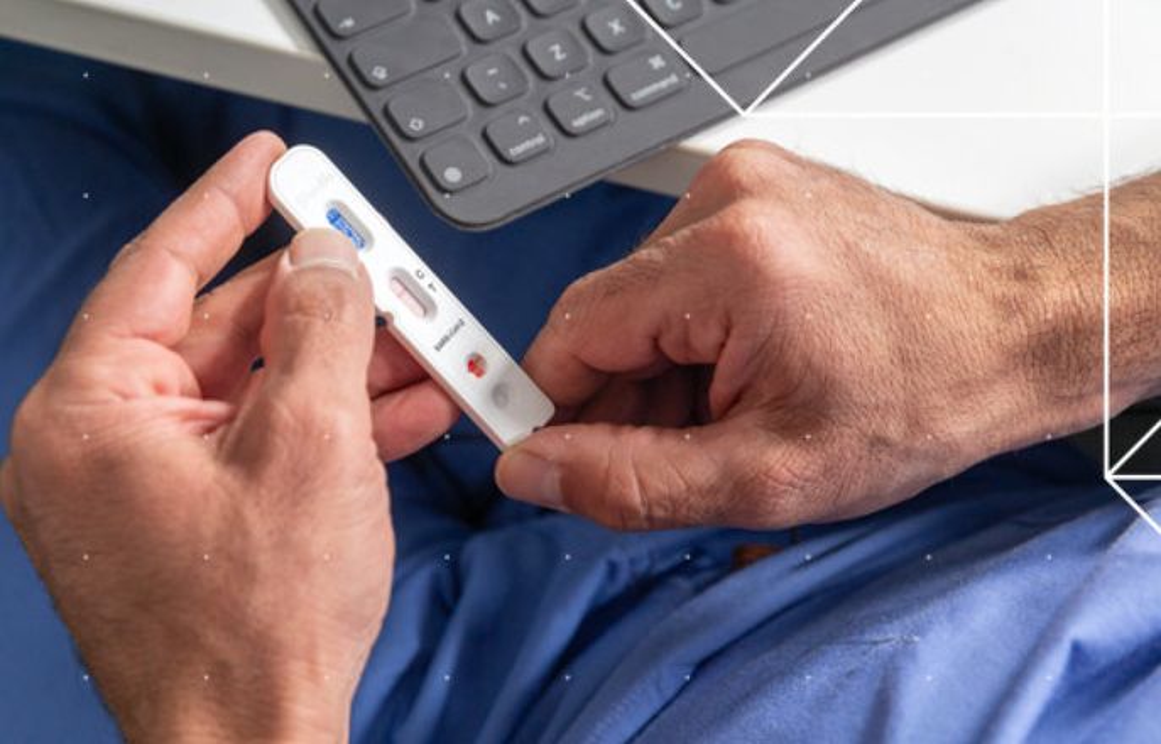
In real life, the white plastic test cassette at (413, 301) is about 8 centimeters long.
Lengthwise, the keyboard key at (406, 51) comes in at around 2 centimeters.
From the viewpoint of this photo, the white plastic test cassette at (413, 301) is 46 centimeters away.
